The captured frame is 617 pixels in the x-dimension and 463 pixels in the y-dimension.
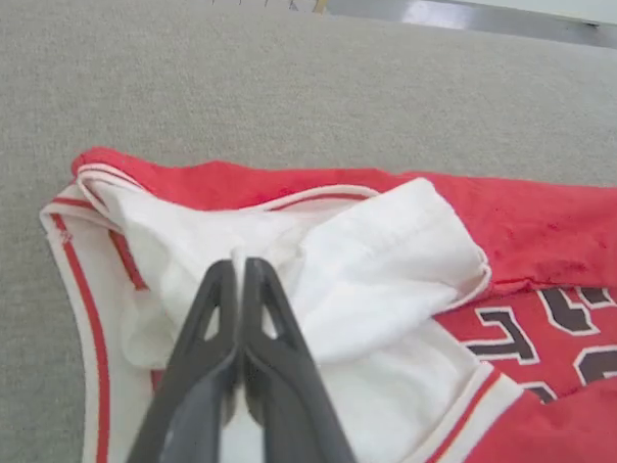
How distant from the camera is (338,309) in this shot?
155 millimetres

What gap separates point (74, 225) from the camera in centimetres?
18.8

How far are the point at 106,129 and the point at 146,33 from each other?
4.05 inches

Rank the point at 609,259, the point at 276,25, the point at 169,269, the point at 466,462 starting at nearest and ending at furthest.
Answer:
the point at 169,269 → the point at 466,462 → the point at 609,259 → the point at 276,25

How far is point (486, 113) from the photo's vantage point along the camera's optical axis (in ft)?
1.194

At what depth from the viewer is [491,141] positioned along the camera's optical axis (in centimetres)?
33.9

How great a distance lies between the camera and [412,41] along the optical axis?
42.0 centimetres

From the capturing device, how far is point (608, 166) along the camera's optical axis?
0.373 m

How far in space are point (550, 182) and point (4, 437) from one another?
320 millimetres

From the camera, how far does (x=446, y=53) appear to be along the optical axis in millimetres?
419

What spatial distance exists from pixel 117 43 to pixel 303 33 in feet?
0.461

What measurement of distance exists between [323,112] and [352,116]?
19 mm

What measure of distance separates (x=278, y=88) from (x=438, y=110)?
0.110 metres

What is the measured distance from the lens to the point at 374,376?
0.181 meters

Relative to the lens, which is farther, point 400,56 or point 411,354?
point 400,56

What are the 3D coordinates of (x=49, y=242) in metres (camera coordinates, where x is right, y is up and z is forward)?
(-0.100, -0.004, 0.180)

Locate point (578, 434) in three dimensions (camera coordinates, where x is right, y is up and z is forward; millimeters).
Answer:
(101, -77, 203)

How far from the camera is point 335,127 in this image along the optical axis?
0.956 ft

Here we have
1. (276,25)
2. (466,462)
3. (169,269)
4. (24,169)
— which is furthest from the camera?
(276,25)

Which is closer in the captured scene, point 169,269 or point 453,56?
point 169,269

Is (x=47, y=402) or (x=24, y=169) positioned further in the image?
(x=24, y=169)

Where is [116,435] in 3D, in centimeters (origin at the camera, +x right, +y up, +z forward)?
(-6.1, -6.5, 15.0)

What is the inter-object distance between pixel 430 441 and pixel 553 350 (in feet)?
0.313
